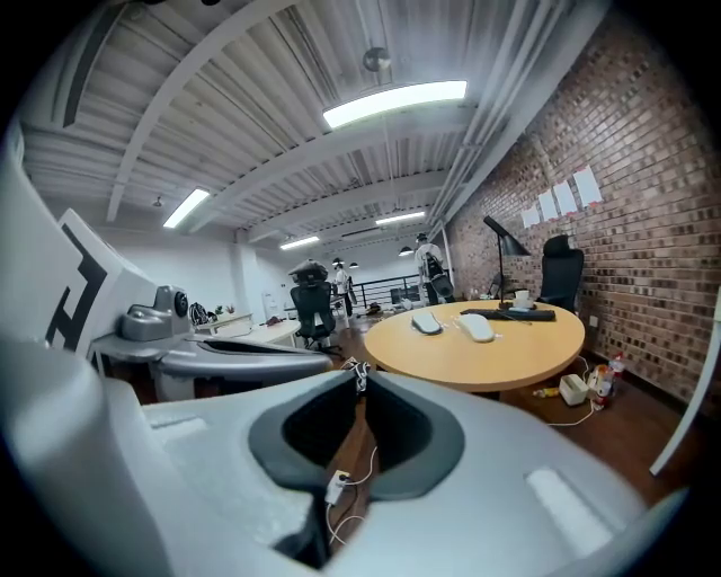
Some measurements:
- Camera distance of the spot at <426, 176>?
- Approx. 118.5 in
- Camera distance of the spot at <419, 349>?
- Approx. 22.2 in
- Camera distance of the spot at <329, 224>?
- Approx. 205.7 in
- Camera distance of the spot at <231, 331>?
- Approx. 46.4 in
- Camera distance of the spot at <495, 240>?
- Approx. 95.8 in
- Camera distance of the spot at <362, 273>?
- Approx. 220.4 in
